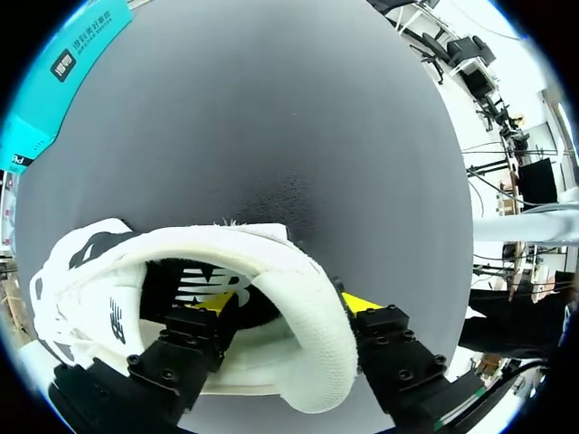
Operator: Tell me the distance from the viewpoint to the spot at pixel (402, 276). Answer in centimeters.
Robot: Roughly 17.3 centimeters.
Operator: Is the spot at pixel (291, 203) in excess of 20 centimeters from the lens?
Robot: no
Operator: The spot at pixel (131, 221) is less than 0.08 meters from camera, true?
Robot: no
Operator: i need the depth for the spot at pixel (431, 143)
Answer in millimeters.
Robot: It's roughly 195 millimeters from the lens.
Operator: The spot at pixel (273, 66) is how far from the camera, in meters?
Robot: I'd say 0.162 meters.
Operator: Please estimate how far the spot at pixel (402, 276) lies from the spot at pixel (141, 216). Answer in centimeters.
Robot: Roughly 26.2 centimeters.
